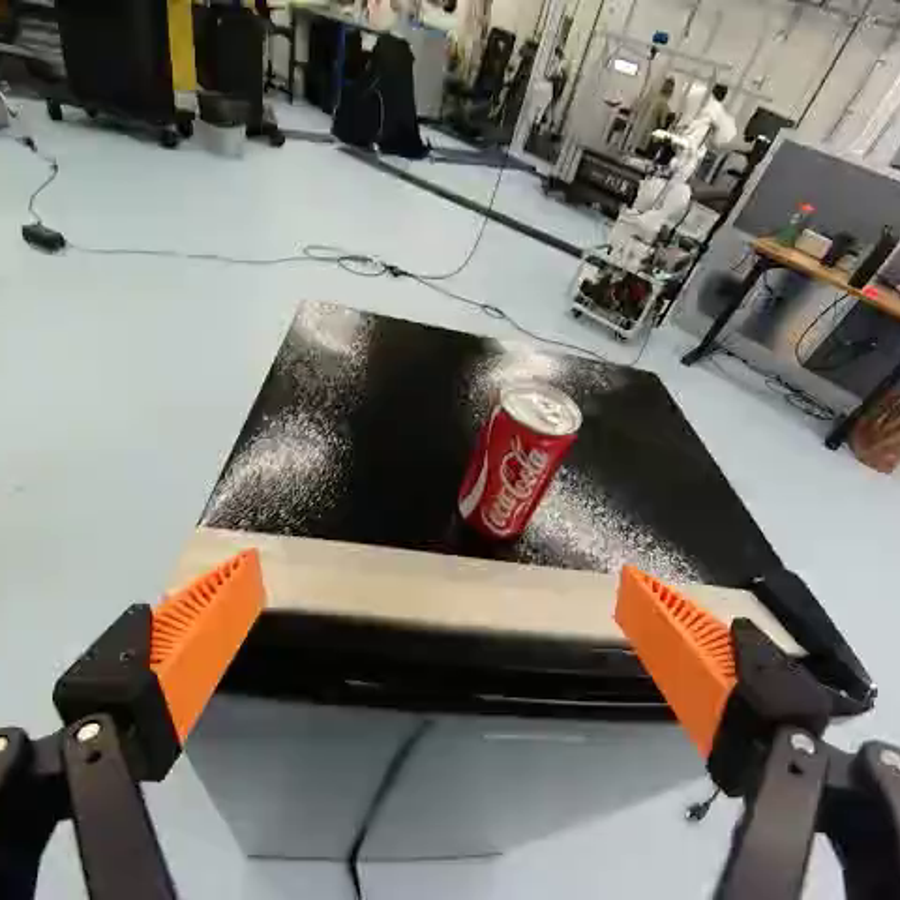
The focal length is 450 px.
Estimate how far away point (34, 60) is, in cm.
346.7
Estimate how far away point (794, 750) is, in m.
0.100
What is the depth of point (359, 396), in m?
0.436
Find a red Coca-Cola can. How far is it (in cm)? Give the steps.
Location: (529, 432)
Edges: (479, 441), (551, 477)
Apparent size = sqrt((551 - 479)**2 + (477 - 441)**2) = 80 px
Physical size ~ 5.6 cm
Depth = focal length * physical size / apparent size = 450 * 5.6 / 80 = 31.5 cm
